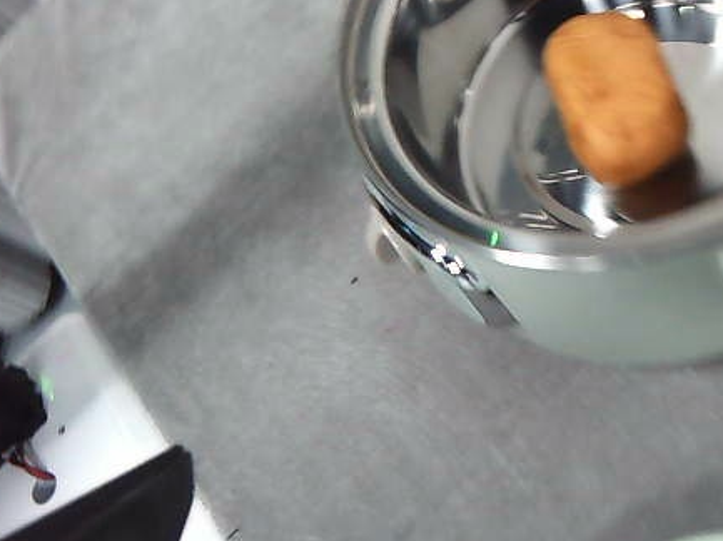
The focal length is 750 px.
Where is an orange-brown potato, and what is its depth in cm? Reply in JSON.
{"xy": [616, 97], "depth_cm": 31.9}
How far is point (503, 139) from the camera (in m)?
0.403
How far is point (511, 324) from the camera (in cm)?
33.4
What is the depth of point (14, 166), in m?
0.623
